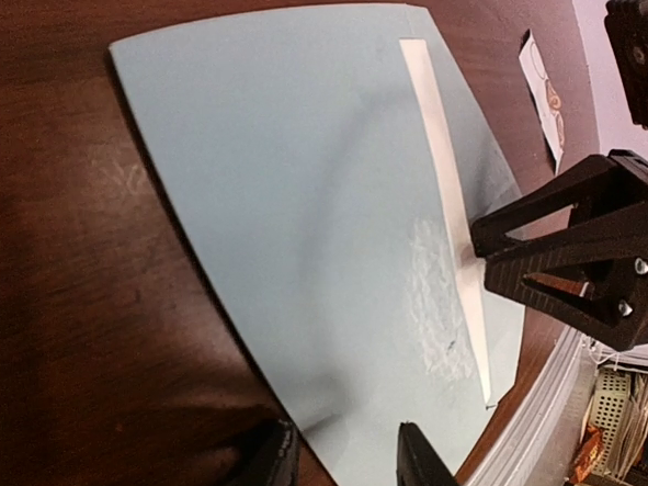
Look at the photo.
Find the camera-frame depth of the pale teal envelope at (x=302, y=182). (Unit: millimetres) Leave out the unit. 95
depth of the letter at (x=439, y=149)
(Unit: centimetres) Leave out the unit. 13.8
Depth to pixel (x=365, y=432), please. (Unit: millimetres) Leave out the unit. 115
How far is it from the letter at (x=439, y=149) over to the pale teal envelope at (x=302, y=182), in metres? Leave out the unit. 0.070
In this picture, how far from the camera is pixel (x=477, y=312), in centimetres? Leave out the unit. 16.6
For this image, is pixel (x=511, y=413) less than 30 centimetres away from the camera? Yes
